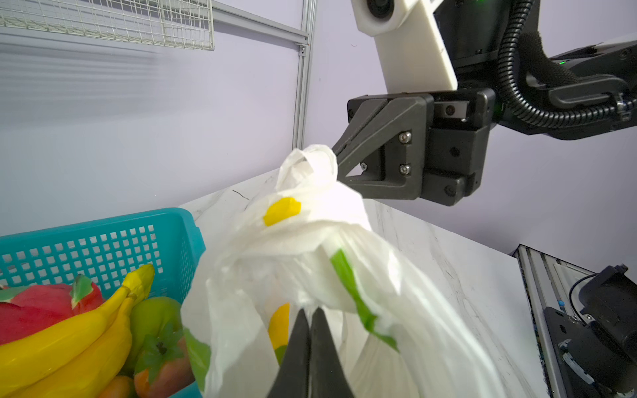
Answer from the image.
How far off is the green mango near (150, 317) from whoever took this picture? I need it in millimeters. It's roughly 240 millimetres from the lens.
